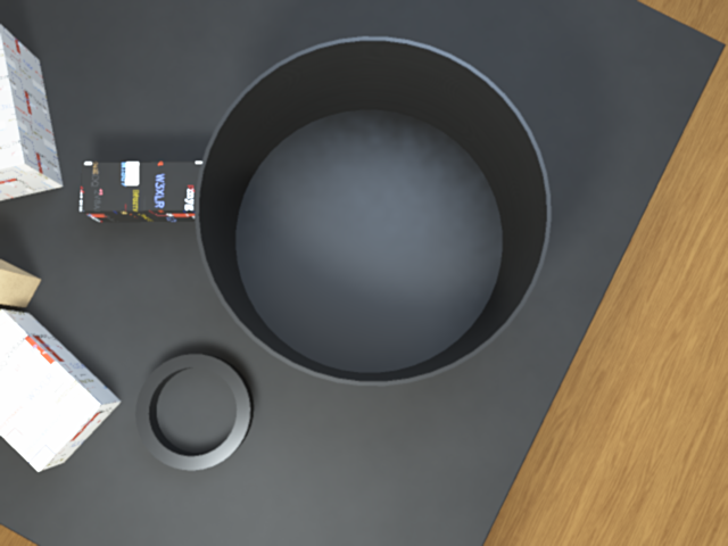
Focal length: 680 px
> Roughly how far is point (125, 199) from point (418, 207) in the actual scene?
Roughly 259 mm
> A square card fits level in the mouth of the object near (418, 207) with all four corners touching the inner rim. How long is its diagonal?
Roughly 252 mm
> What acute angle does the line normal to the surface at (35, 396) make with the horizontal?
Roughly 90 degrees
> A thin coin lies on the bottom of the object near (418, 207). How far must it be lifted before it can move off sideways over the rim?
Roughly 134 mm
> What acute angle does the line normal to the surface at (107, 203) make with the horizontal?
Roughly 90 degrees
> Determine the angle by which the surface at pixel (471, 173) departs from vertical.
Roughly 90 degrees
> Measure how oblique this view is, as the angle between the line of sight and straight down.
Roughly 7 degrees
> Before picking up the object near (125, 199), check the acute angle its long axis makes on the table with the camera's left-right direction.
Roughly 1 degree
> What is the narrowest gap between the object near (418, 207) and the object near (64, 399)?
Roughly 141 mm
